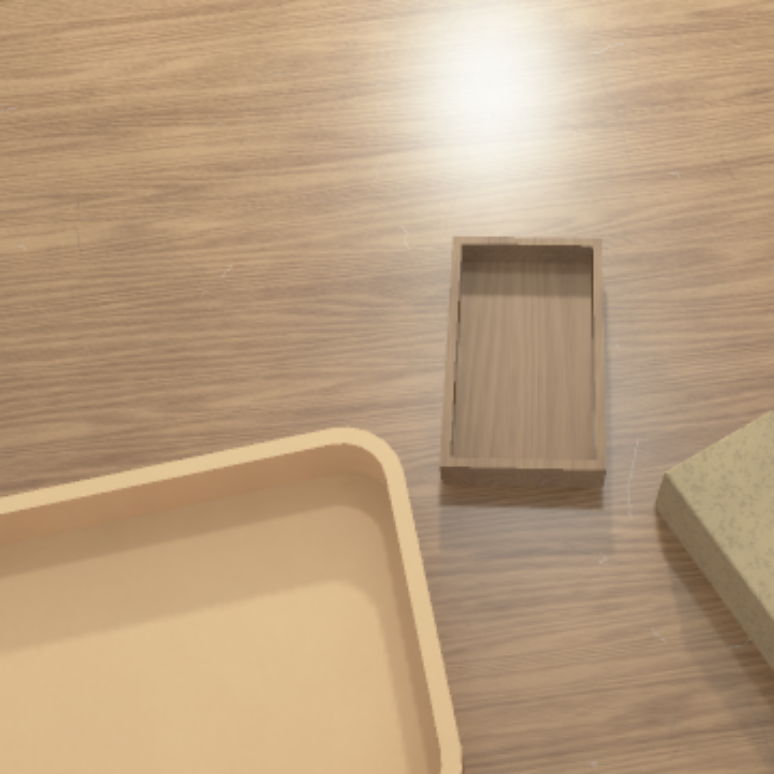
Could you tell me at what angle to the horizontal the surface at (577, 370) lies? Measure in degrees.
approximately 0°
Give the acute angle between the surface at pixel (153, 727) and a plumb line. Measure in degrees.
approximately 90°
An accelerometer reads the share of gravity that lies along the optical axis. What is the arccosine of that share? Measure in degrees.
approximately 29°
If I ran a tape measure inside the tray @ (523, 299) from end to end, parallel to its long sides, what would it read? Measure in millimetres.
approximately 115 millimetres
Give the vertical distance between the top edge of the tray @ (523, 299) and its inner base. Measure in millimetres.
approximately 16 millimetres
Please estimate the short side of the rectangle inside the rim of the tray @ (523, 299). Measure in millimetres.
approximately 64 millimetres
